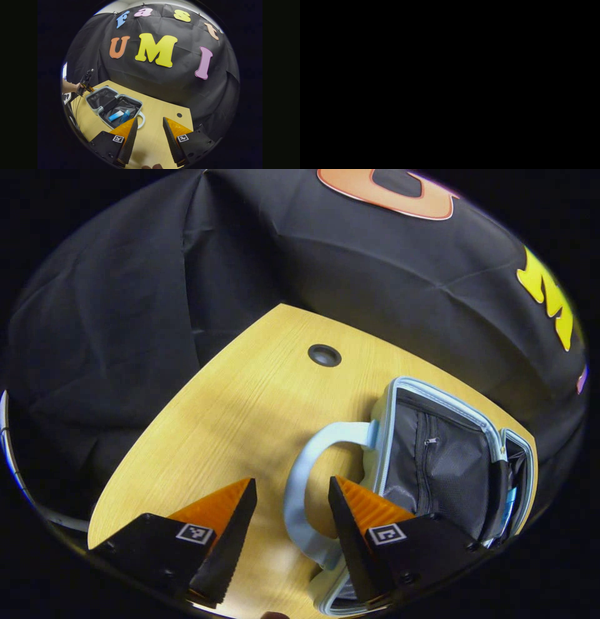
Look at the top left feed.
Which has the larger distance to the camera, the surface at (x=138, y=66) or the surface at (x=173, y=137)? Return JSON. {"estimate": "surface at (x=138, y=66)"}
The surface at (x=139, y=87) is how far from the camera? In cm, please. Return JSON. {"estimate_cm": 81.3}
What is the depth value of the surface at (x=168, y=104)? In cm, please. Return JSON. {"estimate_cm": 72.4}
